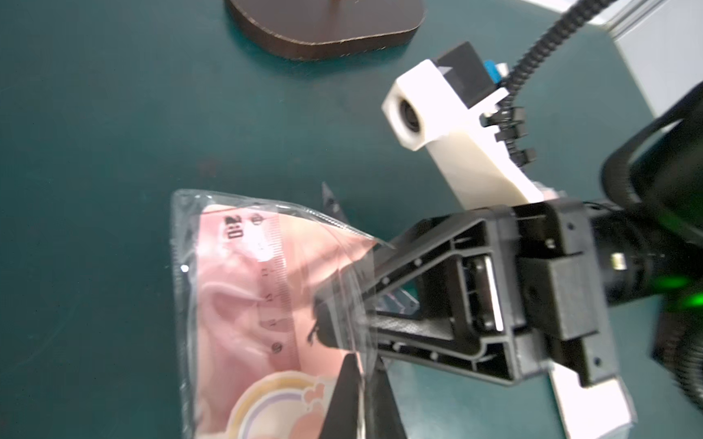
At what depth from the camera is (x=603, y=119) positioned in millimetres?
398

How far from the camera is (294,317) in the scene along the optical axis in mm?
125

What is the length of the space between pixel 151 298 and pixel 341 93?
20.4 centimetres

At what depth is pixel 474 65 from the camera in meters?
0.116

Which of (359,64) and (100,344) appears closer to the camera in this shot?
(100,344)

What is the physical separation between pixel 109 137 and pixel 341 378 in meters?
0.201

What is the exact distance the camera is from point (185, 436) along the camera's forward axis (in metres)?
0.144

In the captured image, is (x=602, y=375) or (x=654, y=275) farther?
(x=654, y=275)

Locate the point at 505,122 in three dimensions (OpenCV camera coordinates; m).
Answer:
(0.070, -0.041, 0.122)

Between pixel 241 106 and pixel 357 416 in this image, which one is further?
pixel 241 106

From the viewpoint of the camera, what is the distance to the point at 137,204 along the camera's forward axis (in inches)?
6.76

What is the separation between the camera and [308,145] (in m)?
0.222

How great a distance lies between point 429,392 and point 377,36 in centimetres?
29.4

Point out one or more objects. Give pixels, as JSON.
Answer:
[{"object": "ruler", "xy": [270, 273]}]

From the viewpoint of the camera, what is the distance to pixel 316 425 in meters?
0.104

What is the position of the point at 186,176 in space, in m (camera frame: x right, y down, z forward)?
(-0.109, -0.027, 0.185)

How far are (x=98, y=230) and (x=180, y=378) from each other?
9.2 centimetres

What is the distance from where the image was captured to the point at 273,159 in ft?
0.686
